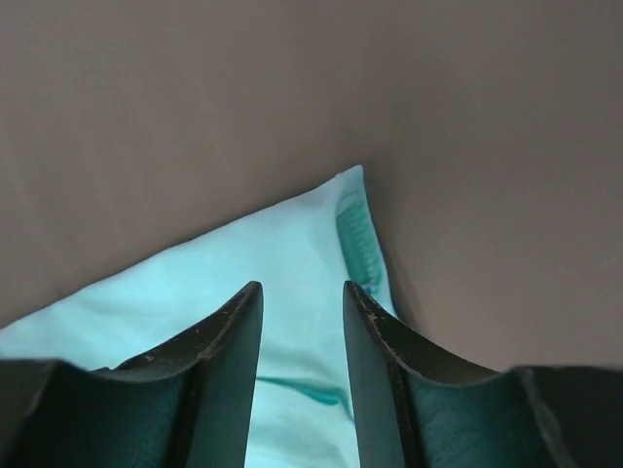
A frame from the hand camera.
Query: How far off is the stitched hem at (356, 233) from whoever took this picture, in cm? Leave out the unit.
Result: 20.9
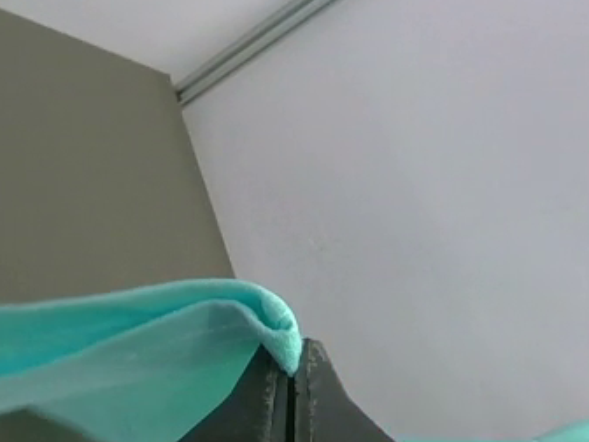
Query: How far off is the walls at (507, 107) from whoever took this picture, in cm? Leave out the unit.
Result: 89.1
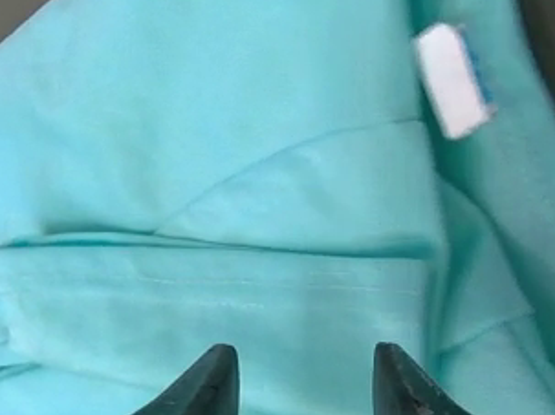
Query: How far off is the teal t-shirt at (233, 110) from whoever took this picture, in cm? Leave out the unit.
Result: 21.6
